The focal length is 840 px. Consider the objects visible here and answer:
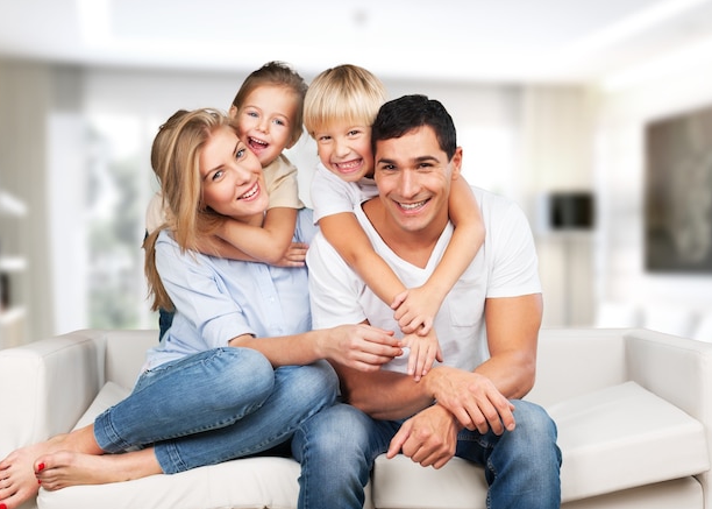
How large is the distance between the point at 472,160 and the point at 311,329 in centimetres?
582

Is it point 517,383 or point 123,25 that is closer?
point 517,383

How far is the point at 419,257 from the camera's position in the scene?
1.96m

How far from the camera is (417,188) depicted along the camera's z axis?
5.90ft

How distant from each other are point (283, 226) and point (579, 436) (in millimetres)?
847

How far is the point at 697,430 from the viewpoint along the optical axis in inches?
73.2

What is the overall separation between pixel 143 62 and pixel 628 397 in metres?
5.56

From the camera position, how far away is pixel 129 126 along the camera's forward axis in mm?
7033

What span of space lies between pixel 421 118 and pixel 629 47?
5114mm

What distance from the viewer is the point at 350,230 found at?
1909 mm

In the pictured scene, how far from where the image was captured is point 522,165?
7724mm

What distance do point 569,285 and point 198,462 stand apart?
6495 millimetres

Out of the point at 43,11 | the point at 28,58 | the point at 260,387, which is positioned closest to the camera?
the point at 260,387

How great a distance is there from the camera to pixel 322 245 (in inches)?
76.9

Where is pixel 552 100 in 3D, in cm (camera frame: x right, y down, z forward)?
(181, -142, 776)

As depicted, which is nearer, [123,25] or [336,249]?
[336,249]

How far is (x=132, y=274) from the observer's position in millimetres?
7004

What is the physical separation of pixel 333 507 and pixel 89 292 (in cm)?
573

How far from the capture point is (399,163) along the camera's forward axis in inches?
71.3

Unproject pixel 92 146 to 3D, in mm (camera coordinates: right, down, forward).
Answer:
(-2192, -900, 6982)

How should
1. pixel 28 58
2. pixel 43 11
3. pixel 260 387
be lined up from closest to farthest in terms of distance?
pixel 260 387 → pixel 43 11 → pixel 28 58

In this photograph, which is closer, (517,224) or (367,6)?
(517,224)

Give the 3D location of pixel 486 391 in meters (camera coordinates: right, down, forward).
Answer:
(0.25, 0.27, 1.63)
